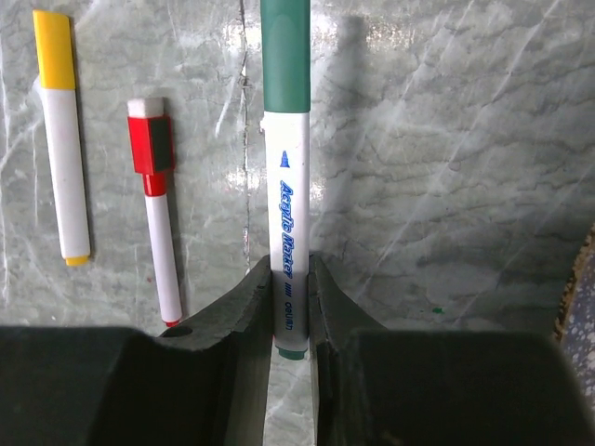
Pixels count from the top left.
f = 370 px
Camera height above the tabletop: 12.7 cm
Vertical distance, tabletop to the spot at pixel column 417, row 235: 0.0 cm
